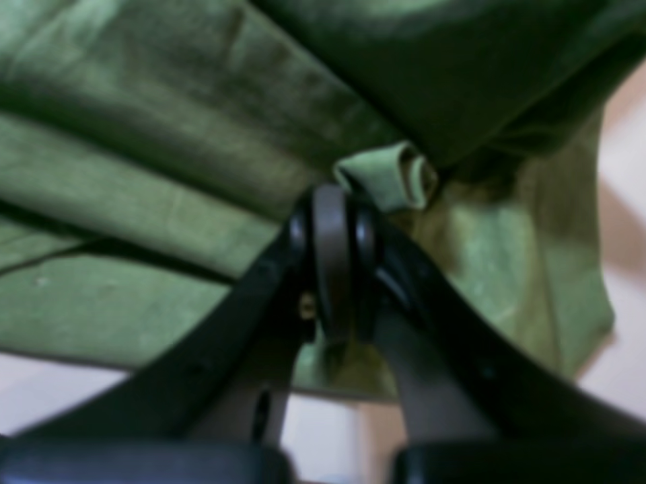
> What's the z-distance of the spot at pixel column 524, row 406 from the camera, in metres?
0.049 m
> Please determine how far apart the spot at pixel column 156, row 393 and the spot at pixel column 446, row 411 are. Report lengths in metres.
0.045 m
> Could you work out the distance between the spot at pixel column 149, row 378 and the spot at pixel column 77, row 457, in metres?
0.018 m
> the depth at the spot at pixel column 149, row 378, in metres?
0.057 m
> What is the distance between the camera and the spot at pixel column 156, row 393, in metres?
0.054 m
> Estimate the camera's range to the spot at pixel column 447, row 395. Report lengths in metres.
0.059 m
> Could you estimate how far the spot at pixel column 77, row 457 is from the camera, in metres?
0.039 m
